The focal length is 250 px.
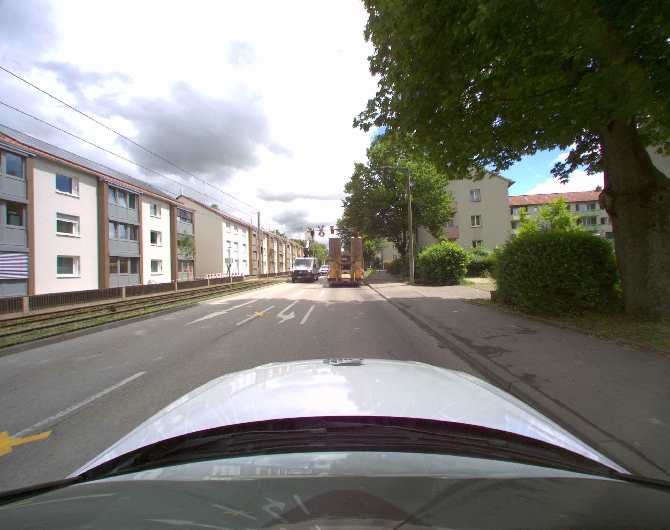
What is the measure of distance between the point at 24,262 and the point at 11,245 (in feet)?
3.28

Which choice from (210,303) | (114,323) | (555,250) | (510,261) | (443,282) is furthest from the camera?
(443,282)

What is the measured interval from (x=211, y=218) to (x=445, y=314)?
35.8 meters

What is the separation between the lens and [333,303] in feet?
33.1

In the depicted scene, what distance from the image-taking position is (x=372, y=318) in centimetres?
718

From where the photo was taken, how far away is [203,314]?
8242mm

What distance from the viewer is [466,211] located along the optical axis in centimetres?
2583

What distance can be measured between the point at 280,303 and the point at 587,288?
9341mm

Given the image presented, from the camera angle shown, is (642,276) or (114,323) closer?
(642,276)

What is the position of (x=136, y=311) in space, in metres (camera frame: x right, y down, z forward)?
(-8.06, 1.88, 9.97)

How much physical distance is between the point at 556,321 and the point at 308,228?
27.4 metres

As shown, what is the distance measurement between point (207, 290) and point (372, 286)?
11.4 meters

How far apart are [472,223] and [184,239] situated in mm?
28281

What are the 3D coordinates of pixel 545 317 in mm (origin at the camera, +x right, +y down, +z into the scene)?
(4636, 1188, 5651)

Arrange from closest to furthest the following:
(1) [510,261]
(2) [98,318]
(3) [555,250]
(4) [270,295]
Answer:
(3) [555,250] → (1) [510,261] → (2) [98,318] → (4) [270,295]

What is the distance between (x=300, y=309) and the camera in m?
8.80

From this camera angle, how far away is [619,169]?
186 inches

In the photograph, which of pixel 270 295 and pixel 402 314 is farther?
pixel 270 295

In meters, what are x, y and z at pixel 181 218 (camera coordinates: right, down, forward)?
(-16.50, -4.60, 26.11)

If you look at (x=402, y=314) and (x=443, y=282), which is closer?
(x=402, y=314)

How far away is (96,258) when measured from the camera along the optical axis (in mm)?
17816

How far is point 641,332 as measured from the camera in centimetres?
411

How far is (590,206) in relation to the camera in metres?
47.9
